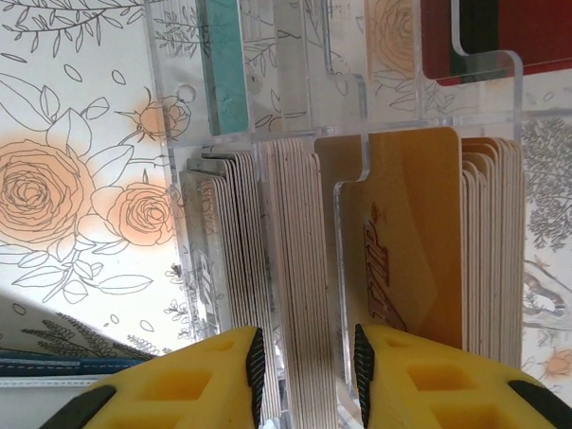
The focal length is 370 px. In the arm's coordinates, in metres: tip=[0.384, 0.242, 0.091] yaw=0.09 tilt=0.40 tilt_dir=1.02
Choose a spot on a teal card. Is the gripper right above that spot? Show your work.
Teal card: at (225, 51)
Spot straight below the gripper: (310, 342)
Error right in the image: about -0.014 m
Error up in the image: about 0.090 m
Image right, in the arm's axes = (cos(yaw), sin(yaw)) = (cos(0.09), sin(0.09)) = (0.996, 0.090)
Image up, in the arm's axes = (-sin(yaw), cos(yaw)) = (-0.090, 0.996)
Move = error right * image right + error up * image up = -0.014 * (0.996, 0.090) + 0.090 * (-0.090, 0.996) = (-0.022, 0.088) m
Target = tip + move = (0.384, 0.242) + (-0.022, 0.088) = (0.362, 0.330) m
Length of the move = sqrt((-0.022)^2 + 0.088^2) = 0.091 m
Lined up (within 0.02 m)? 0.091 >= 0.02, so no
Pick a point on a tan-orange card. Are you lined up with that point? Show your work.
Tan-orange card: at (417, 231)
Spot straight below the gripper: (310, 342)
Error right in the image: about 0.021 m
Error up in the image: about 0.030 m
Image right, in the arm's axes = (cos(yaw), sin(yaw)) = (cos(0.09), sin(0.09)) = (0.996, 0.090)
Image up, in the arm's axes = (-sin(yaw), cos(yaw)) = (-0.090, 0.996)
Move = error right * image right + error up * image up = 0.021 * (0.996, 0.090) + 0.030 * (-0.090, 0.996) = (0.018, 0.032) m
Target = tip + move = (0.384, 0.242) + (0.018, 0.032) = (0.402, 0.274) m
Length of the move = sqrt(0.018^2 + 0.032^2) = 0.037 m
Lined up (within 0.02 m)? 0.037 >= 0.02, so no
